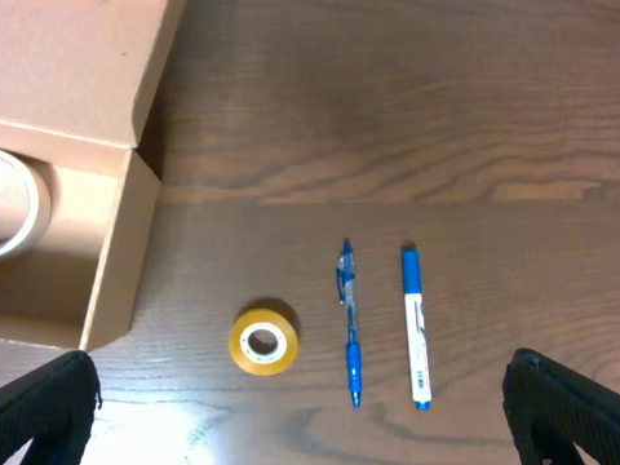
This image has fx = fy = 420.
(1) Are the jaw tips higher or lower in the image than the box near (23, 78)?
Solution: lower
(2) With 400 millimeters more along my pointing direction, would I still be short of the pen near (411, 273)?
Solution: no
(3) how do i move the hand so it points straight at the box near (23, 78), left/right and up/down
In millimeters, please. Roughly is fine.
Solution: 182 millimeters left, 49 millimeters up
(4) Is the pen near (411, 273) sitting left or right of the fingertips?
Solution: right
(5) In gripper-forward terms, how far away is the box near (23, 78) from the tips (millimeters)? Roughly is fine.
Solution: 219 millimeters
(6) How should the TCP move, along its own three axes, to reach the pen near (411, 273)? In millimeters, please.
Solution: 100 millimeters right, 119 millimeters down, 254 millimeters forward
